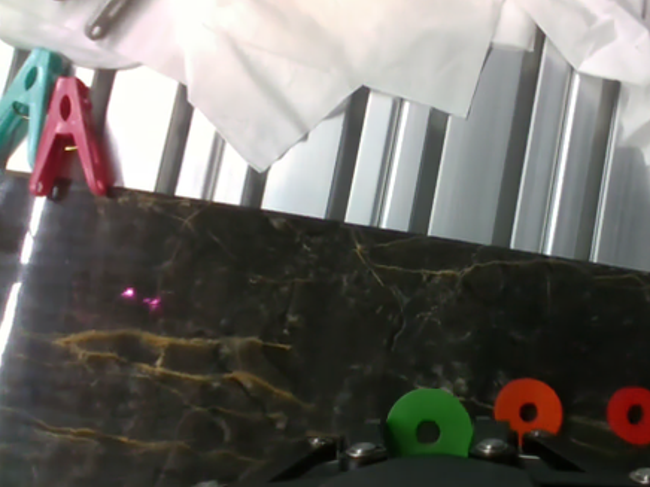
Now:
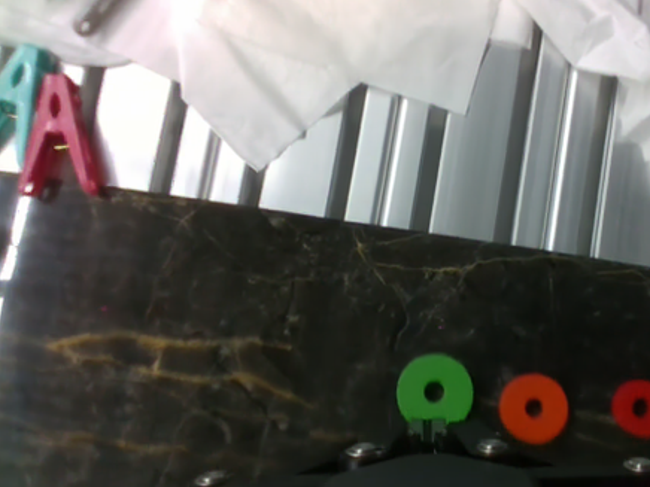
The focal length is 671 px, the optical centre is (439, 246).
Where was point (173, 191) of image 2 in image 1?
[178, 191]
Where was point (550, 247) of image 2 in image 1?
[549, 251]
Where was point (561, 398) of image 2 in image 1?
[556, 403]
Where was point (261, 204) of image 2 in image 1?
[263, 205]
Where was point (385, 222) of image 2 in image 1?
[384, 224]
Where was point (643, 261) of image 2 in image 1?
[642, 266]
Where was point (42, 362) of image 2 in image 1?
[50, 358]
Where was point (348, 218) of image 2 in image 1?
[347, 219]
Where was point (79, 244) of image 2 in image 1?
[87, 243]
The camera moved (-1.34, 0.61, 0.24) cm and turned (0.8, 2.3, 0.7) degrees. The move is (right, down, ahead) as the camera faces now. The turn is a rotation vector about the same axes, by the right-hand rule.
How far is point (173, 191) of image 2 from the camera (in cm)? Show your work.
In image 1: (178, 191)
Lens distortion: small
Corrected for the turn = (178, 191) rotated by (-0.8, -2.3, -0.7) degrees = (146, 203)
Parallax in x = 146 − 173 = -27 px
Pixels from centre = 146 − 439 = -293 px
Depth = (focal length × move right − pixels from centre × move ahead) / parallax = (671 × (-1.34) − (-293) × 0.24) / (-27) = (-899.14 − (-70.32)) / (-27) = -828.82 / (-27) = 30.7 cm
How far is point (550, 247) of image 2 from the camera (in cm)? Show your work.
In image 1: (549, 251)
Lens distortion: small
Corrected for the turn = (549, 251) rotated by (-0.8, -2.3, -0.7) degrees = (522, 259)
Parallax in x = 522 − 550 = -28 px
Pixels from centre = 522 − 439 = 83 px
Depth = (focal length × move right − pixels from centre × move ahead) / parallax = (671 × (-1.34) − 83 × 0.24) / (-28) = (-899.14 − 19.92) / (-28) = -919.06 / (-28) = 32.8 cm
